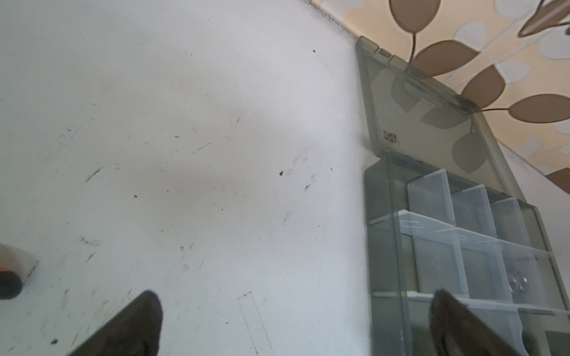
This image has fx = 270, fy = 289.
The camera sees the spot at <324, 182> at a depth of 11.6 in.
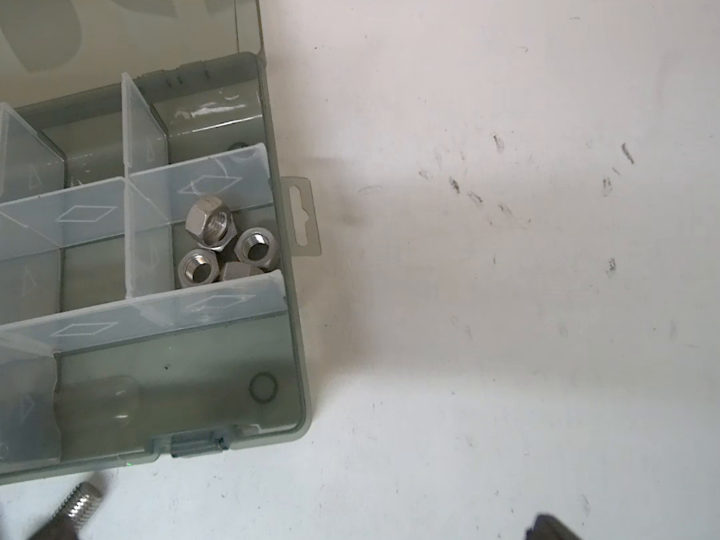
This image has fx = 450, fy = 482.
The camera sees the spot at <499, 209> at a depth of 10.9 in.
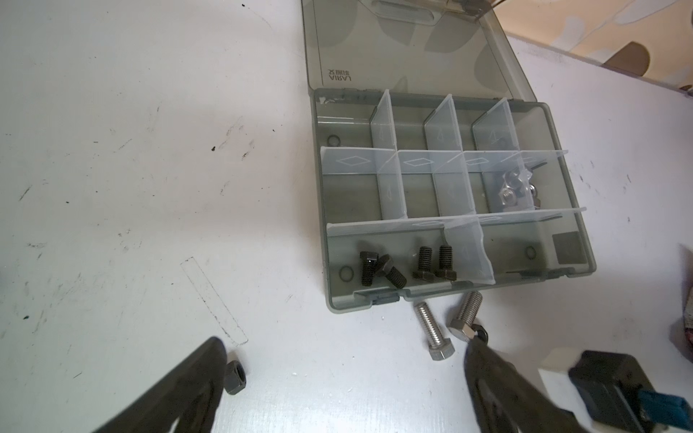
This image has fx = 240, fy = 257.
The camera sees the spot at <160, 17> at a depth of 10.7 in.
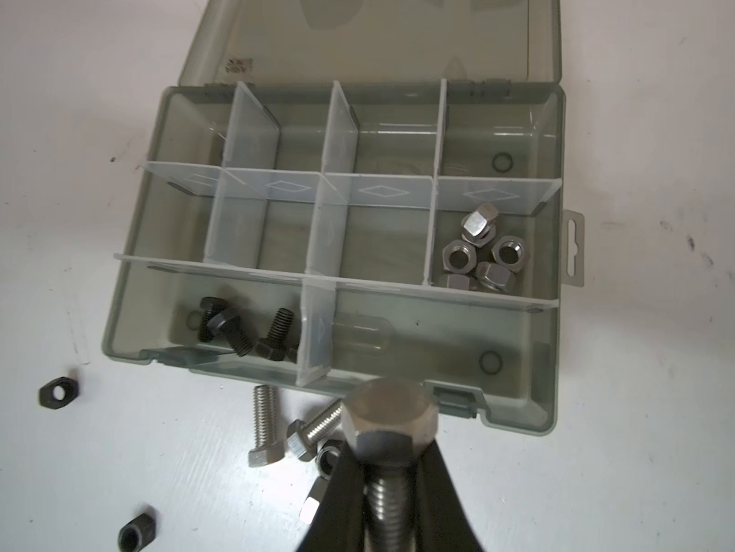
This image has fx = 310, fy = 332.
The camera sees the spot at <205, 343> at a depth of 10.3 in.
